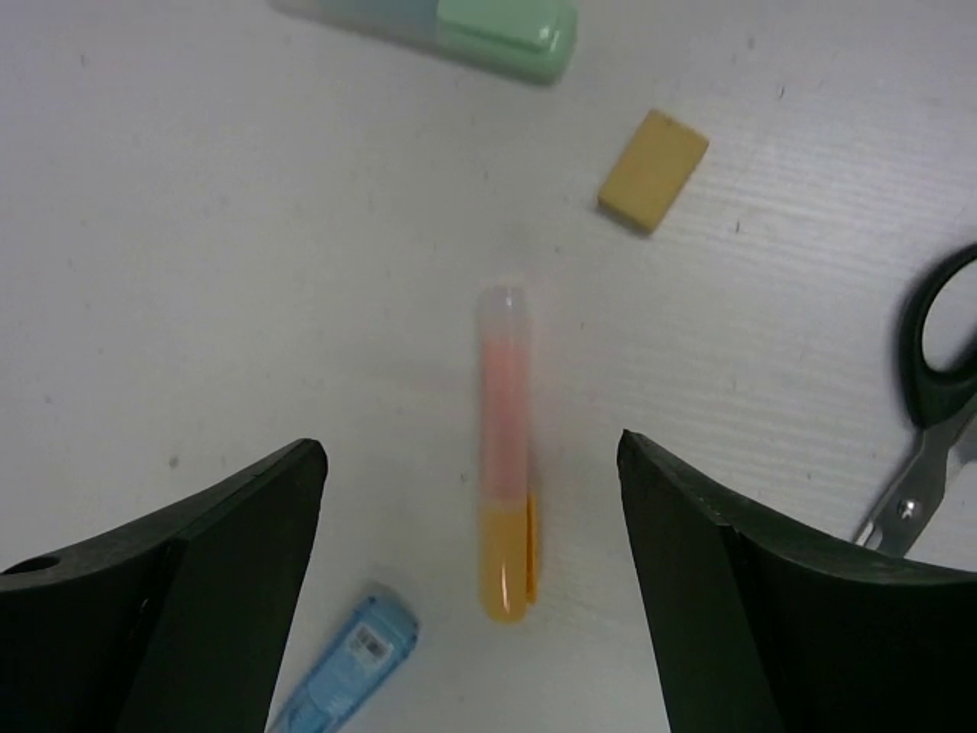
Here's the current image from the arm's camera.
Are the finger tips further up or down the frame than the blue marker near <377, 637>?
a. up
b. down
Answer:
a.
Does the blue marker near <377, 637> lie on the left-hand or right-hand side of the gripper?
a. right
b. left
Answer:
b.
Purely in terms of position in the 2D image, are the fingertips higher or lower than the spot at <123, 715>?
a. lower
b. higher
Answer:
b.
